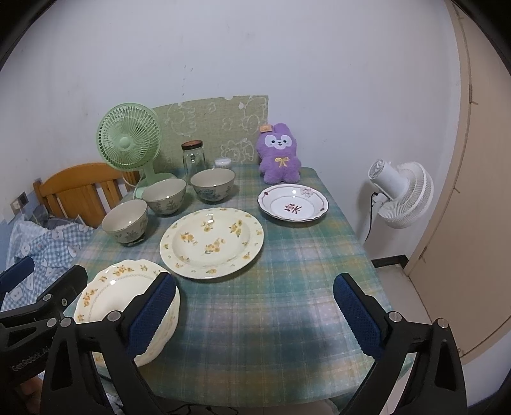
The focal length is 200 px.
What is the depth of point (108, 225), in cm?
37.2
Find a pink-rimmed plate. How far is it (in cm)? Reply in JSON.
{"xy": [286, 202], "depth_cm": 51.8}
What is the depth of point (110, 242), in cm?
40.9
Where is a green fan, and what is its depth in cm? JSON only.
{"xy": [128, 136], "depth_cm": 42.5}
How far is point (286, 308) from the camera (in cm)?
28.0
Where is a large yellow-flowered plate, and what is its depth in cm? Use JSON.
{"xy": [211, 242], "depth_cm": 39.9}
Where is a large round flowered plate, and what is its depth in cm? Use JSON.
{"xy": [116, 286], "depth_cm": 28.8}
